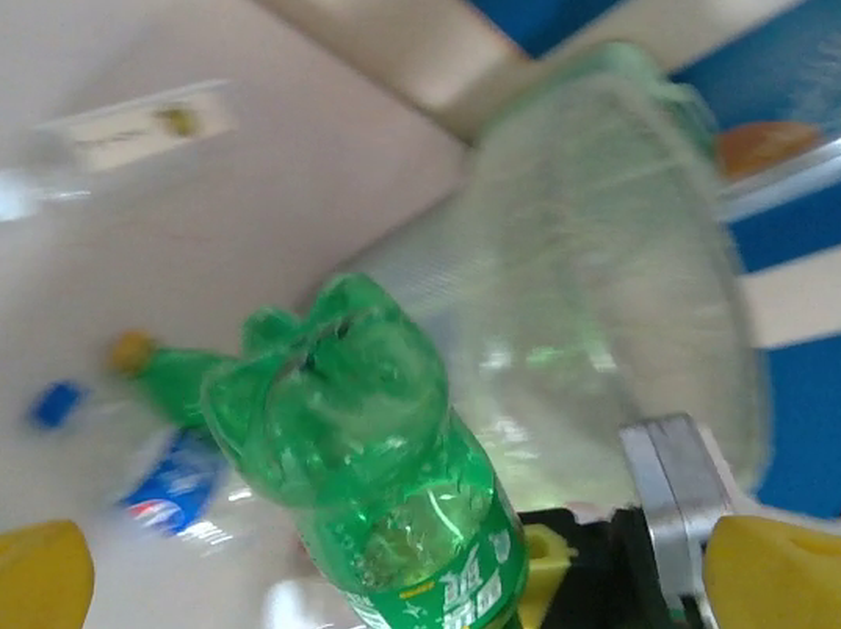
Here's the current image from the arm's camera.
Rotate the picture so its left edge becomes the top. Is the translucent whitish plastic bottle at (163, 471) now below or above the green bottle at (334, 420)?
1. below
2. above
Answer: 2
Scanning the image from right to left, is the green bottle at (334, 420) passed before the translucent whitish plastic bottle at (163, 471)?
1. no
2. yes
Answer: 2
